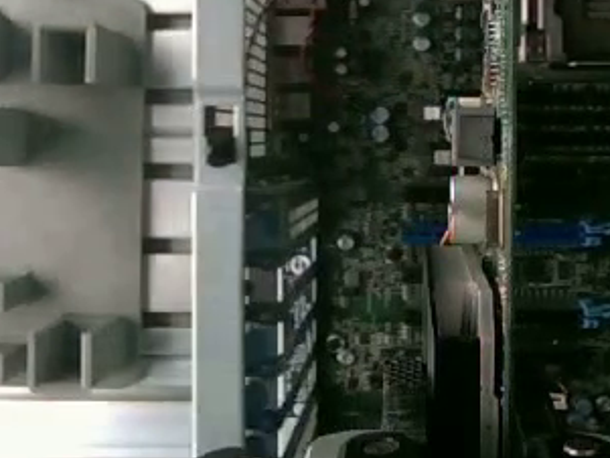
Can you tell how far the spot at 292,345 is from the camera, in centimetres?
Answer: About 33.6 cm
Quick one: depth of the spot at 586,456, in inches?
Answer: About 4.1 in
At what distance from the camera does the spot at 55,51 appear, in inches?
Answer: About 15.9 in
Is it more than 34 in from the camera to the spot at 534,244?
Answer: No
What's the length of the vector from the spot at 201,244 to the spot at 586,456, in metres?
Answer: About 0.179 m
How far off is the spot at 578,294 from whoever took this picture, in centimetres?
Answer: About 39.6 cm
